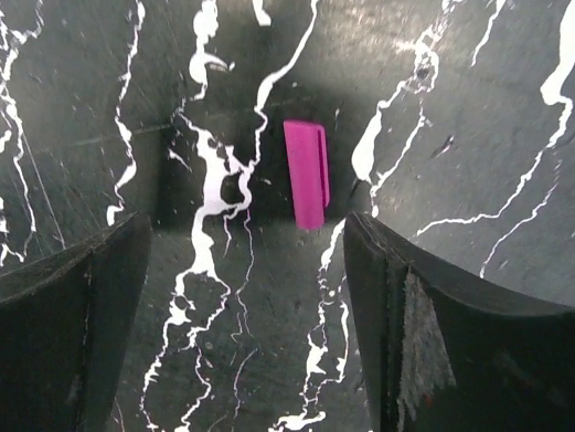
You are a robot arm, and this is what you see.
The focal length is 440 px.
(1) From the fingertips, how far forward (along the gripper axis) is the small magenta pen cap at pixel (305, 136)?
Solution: 0.025 m
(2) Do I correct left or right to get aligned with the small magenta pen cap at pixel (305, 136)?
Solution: right
